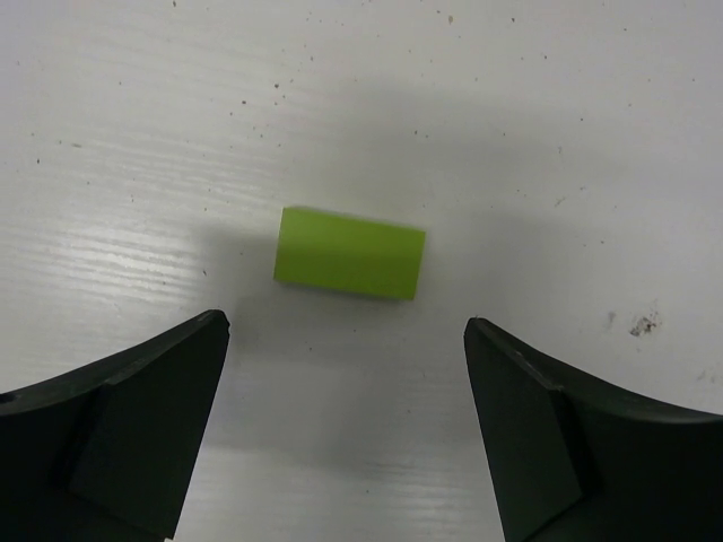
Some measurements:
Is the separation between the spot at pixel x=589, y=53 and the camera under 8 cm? no
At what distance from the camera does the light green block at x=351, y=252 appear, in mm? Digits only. 154
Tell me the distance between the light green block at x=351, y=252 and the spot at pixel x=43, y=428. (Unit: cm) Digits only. 10.4
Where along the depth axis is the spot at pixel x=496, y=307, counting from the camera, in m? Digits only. 0.174
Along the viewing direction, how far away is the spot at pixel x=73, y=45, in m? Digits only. 0.145
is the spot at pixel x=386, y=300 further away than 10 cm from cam yes
